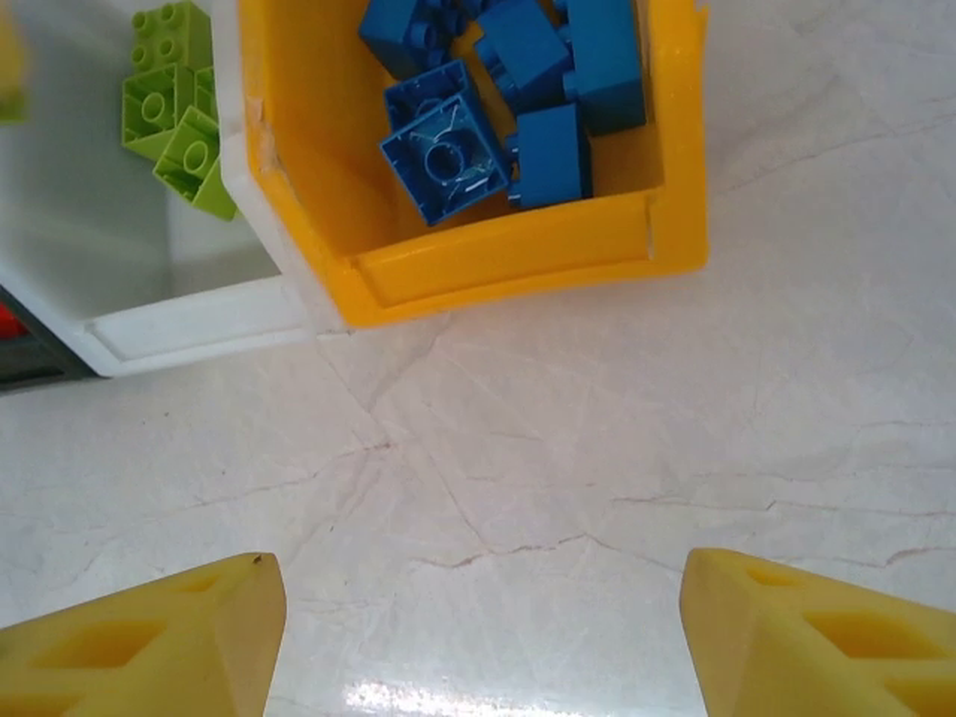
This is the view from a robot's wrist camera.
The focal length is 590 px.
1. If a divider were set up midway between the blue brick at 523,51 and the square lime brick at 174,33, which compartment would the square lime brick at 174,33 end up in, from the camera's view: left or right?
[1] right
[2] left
2
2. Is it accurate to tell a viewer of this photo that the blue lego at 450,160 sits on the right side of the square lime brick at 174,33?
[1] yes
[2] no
1
